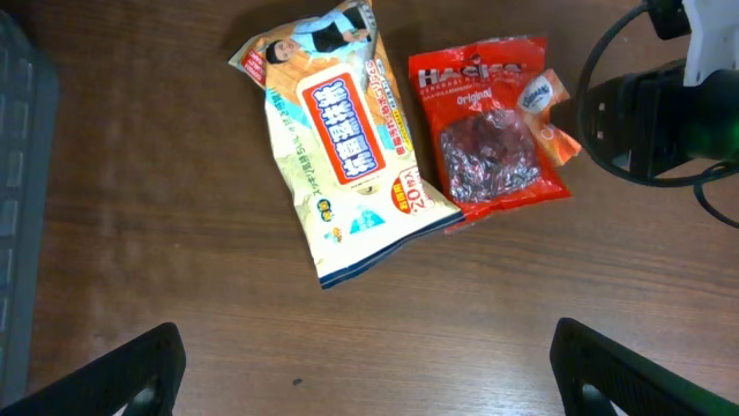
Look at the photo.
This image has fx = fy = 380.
Query: hand left of the red candy bag @ (470, 79)?
Result: yep
Query: With the red candy bag @ (470, 79) as the reference, is the yellow wet-wipe pack down or up on screen?
Result: down
